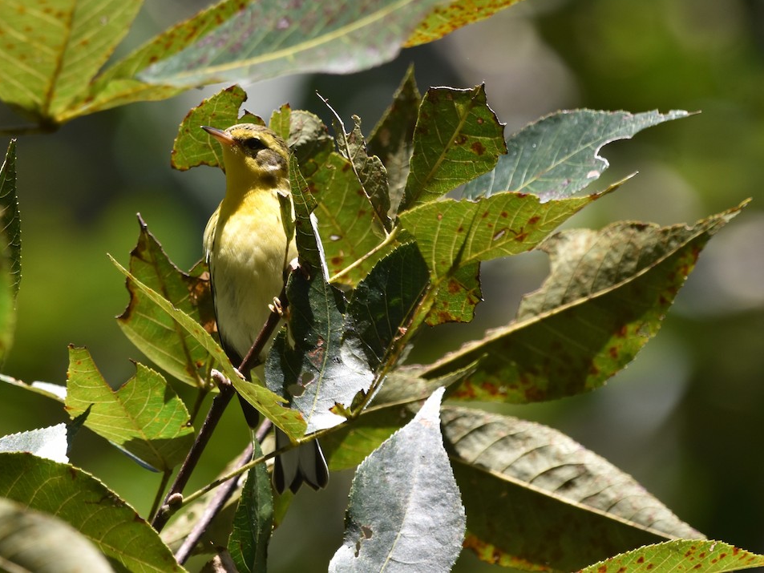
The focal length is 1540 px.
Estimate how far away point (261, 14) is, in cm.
29.9
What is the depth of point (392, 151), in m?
0.395
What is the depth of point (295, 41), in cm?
29.6
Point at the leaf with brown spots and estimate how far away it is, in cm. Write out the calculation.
Pixel: (585, 312)
Opposite edges: (452, 398), (744, 205)
Apparent size = √((744 - 452)² + (398 - 205)²) = 350 px
Physical size ≈ 8.7 cm
Depth = focal length × physical size / apparent size = 1540 × 8.7 / 350 = 38.3 cm
